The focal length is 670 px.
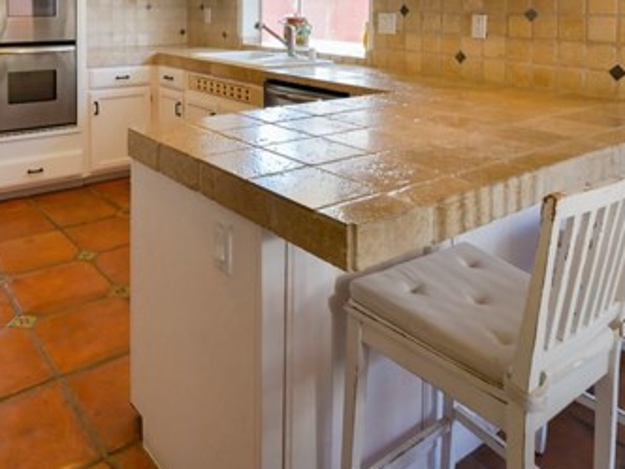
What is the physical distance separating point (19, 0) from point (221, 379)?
11.4 ft

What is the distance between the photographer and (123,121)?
4.78m

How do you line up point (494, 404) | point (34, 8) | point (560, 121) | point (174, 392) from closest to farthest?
point (494, 404), point (174, 392), point (560, 121), point (34, 8)

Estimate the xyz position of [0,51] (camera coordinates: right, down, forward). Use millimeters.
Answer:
(-1977, -1156, 4001)

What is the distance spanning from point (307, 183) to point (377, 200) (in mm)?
160

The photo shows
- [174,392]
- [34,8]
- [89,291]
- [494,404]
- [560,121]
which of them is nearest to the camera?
[494,404]

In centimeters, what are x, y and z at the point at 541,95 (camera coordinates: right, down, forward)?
(92, -57, 277)

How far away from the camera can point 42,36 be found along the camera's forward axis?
4171 millimetres

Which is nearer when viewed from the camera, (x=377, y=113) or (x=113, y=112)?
(x=377, y=113)

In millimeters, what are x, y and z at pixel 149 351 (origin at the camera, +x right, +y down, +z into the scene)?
(-465, 330, 1888)

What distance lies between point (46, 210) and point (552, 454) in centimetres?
329

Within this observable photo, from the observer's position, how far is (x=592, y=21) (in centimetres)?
273

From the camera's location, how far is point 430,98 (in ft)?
8.47

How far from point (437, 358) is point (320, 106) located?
1177mm

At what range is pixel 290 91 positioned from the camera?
348 centimetres

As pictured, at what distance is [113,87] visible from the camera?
15.3 ft

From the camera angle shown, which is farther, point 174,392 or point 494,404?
point 174,392

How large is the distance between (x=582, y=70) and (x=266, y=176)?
194cm

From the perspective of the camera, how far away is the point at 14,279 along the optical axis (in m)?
3.11

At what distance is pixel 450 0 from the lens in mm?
3281

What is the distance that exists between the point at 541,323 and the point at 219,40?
4388mm

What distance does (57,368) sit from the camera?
2391mm

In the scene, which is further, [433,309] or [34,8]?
[34,8]
